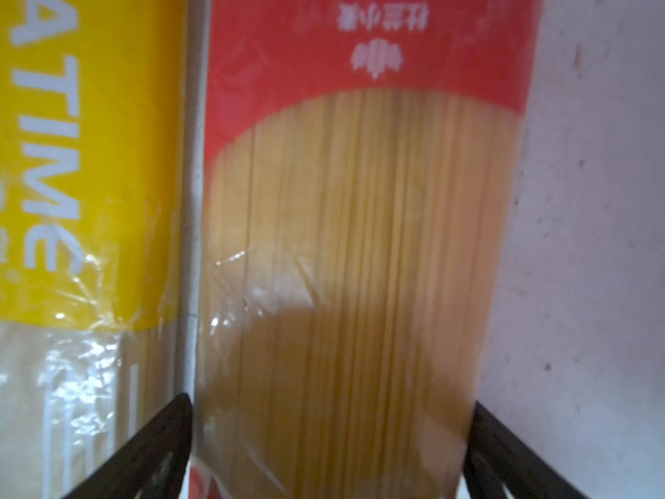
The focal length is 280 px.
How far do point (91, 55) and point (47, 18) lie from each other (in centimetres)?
1.2

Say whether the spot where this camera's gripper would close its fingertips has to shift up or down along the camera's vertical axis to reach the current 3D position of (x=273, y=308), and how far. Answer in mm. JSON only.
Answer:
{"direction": "up", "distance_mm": 37}

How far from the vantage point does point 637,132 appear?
0.086 m

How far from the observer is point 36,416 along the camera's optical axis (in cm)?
7.9

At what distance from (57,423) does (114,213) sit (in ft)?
0.205

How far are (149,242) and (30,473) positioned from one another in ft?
0.251

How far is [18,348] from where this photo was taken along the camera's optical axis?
0.077 m

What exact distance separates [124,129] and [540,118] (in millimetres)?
119

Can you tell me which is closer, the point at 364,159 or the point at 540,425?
the point at 364,159

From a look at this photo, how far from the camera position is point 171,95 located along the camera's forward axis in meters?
0.078

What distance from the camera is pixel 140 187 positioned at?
76 millimetres

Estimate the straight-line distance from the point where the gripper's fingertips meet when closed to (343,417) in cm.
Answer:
2.8

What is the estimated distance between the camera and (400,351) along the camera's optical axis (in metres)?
0.069

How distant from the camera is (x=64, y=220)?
0.072 m

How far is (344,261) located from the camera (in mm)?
66

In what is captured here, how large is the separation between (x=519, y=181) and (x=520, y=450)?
0.068 meters

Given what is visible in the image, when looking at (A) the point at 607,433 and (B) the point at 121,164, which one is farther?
(A) the point at 607,433

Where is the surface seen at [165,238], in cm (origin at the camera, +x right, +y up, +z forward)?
(-5.2, 0.3, 8.4)

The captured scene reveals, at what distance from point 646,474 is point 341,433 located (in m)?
0.110

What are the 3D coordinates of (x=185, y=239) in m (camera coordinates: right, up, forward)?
(-0.051, 0.003, 0.093)

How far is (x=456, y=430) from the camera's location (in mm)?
77

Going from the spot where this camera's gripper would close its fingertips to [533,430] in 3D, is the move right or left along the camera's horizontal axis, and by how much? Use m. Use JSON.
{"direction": "right", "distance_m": 0.075}

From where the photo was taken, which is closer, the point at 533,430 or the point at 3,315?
the point at 3,315

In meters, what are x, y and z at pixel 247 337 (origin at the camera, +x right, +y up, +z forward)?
(-0.022, -0.021, 0.069)

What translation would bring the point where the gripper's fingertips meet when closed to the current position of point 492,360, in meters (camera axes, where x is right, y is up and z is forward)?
(0.060, 0.015, 0.003)
